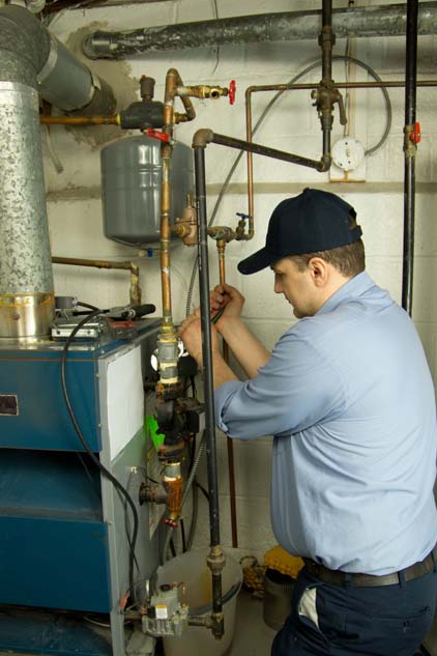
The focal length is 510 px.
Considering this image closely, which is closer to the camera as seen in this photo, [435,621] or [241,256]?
[435,621]

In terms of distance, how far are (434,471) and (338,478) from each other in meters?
0.26

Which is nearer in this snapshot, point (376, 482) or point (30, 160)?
point (376, 482)

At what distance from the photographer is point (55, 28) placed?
190 centimetres

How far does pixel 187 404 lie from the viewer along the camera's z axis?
4.25 feet

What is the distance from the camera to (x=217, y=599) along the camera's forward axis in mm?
1318

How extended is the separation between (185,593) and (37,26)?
168cm

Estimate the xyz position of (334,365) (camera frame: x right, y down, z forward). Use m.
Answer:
(0.23, 0.08, 1.03)

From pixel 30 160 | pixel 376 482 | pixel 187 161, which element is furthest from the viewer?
pixel 187 161

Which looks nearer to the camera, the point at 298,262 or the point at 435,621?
the point at 298,262

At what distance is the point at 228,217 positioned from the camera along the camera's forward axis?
186cm

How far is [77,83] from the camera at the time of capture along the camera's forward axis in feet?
5.19

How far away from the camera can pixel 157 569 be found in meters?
1.60

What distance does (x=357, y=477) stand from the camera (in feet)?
3.50

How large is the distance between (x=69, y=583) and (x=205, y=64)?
66.3 inches

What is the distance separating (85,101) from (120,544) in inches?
53.4

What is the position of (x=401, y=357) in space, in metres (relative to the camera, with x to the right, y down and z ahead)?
(0.39, 0.06, 1.11)

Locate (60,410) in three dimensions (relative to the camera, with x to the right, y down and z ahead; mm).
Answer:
(-363, 191, 1174)

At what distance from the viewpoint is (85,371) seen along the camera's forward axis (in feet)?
3.76

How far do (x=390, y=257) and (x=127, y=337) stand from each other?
969 millimetres

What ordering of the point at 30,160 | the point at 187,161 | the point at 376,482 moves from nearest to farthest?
the point at 376,482
the point at 30,160
the point at 187,161

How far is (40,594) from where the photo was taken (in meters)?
1.26

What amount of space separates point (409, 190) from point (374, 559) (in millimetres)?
1078
